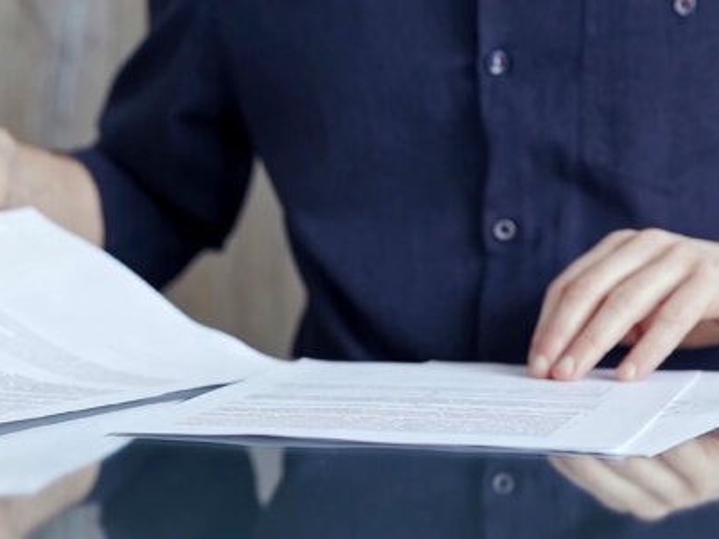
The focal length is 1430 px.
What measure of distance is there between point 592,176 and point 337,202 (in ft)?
0.66

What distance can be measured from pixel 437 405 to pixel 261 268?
1.18 metres

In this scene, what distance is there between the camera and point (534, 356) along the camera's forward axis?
71cm

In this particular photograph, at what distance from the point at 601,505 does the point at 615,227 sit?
588 millimetres

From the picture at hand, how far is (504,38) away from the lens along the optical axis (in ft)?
3.20

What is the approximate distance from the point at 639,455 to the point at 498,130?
1.62 ft

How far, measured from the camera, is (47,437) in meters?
0.56

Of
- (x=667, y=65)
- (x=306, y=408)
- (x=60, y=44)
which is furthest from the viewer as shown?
(x=60, y=44)

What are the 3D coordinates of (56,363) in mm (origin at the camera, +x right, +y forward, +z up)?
(-149, 704, -46)

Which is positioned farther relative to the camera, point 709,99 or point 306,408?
point 709,99

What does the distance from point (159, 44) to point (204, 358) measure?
1.73 ft

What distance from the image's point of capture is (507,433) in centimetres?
54

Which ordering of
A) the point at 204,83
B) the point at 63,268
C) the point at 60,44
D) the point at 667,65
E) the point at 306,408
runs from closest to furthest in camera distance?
the point at 306,408 < the point at 63,268 < the point at 667,65 < the point at 204,83 < the point at 60,44

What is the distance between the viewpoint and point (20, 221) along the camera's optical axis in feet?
2.85

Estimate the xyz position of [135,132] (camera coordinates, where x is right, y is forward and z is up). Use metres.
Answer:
(-0.19, 1.21, 0.12)

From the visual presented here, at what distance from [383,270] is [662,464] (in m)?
0.58

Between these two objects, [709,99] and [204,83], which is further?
[204,83]

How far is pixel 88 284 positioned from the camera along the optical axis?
0.81 metres

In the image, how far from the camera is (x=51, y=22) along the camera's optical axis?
1709 millimetres

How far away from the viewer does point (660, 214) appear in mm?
999

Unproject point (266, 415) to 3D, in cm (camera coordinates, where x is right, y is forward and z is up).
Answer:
(-4, 59, -6)

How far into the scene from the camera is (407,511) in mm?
428
